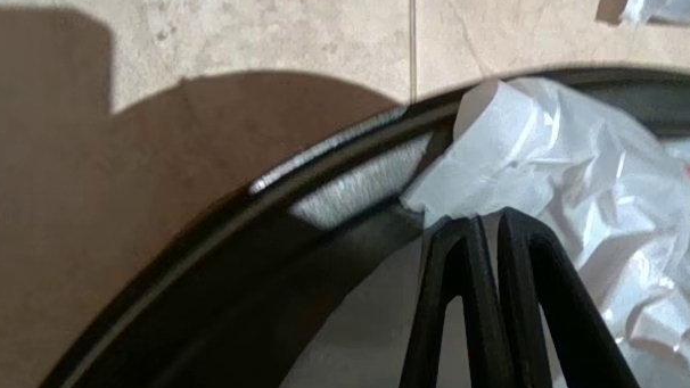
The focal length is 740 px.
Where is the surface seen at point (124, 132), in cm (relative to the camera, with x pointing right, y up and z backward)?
(-10.1, 2.7, -36.1)

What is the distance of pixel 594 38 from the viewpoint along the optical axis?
0.395m

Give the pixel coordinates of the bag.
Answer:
(606, 179)

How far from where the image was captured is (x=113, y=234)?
1.189 ft

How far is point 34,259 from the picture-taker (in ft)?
1.170

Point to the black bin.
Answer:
(72, 384)

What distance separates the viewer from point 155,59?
358 mm

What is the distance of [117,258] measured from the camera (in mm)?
363

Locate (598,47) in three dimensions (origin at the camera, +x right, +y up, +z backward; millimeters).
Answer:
(136, 79, -395)

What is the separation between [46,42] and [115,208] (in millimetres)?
78

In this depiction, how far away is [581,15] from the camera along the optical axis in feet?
1.287

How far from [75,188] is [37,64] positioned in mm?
57

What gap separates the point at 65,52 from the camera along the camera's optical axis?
1.165ft

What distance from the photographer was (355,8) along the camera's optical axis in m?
0.372
